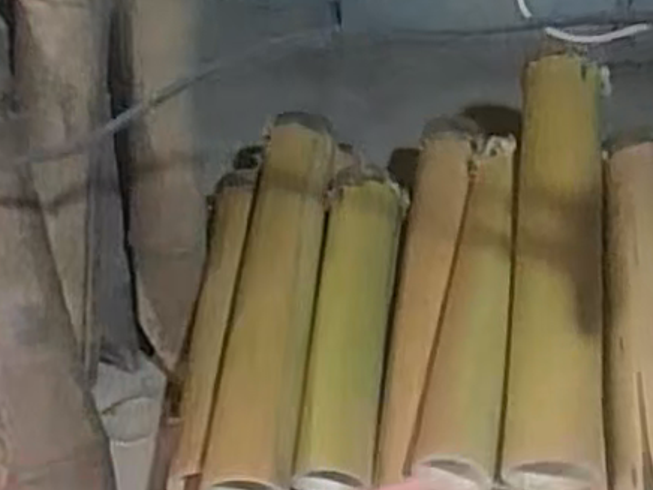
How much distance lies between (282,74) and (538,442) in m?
0.680

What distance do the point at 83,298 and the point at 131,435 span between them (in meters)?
0.180

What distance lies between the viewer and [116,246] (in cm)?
106.8

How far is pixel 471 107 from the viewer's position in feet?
4.328

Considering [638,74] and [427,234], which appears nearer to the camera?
[427,234]

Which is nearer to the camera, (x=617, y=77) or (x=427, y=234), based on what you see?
(x=427, y=234)

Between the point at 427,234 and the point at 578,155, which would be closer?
the point at 578,155

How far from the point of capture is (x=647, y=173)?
89.8 centimetres

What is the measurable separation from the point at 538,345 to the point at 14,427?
45.5 centimetres

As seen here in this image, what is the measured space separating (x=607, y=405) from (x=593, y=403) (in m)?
0.011

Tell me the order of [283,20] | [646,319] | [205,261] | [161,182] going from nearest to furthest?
[646,319] < [161,182] < [205,261] < [283,20]

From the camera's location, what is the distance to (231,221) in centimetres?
104.8

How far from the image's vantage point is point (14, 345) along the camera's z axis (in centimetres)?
85.3

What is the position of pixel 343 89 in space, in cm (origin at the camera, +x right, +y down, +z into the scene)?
(2.4, -20.6, 132.3)

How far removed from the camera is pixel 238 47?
4.227 ft

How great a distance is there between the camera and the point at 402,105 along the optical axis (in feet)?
4.368

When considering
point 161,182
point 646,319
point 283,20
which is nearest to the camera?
point 646,319

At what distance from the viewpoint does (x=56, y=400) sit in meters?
0.883

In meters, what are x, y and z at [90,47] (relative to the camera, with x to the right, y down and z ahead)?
(-0.199, -0.168, 0.877)

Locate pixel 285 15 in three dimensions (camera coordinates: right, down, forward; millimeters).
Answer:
(-51, -291, 1281)

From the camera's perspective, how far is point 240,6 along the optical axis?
1.271 m

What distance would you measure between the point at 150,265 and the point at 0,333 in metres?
0.183

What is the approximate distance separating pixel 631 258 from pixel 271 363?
367 millimetres
